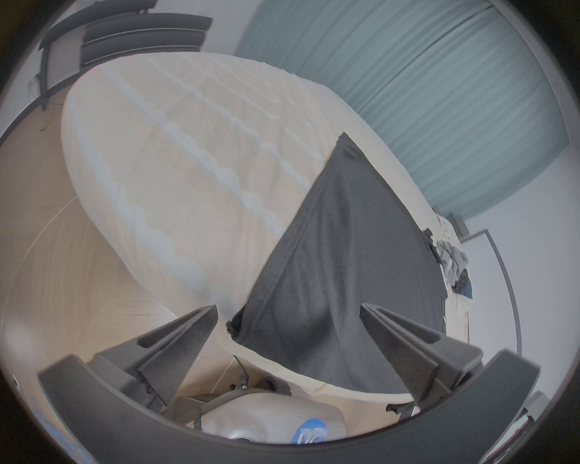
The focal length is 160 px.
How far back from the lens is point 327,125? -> Approximately 323 millimeters.
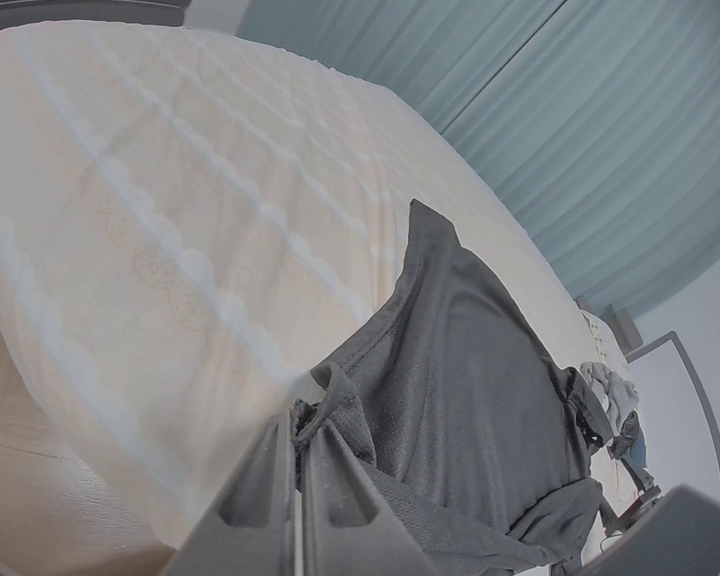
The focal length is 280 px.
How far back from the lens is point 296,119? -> Approximately 295 millimeters.
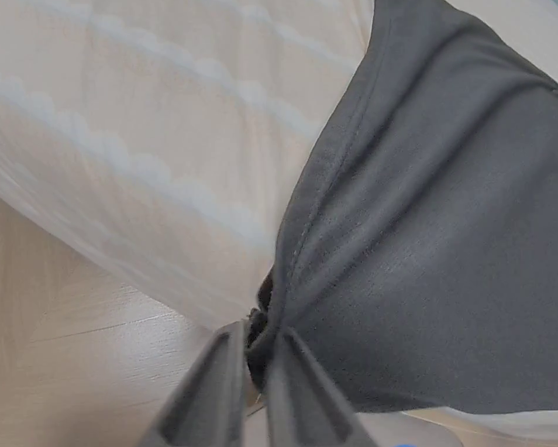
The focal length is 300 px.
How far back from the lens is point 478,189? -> Approximately 179 millimeters.
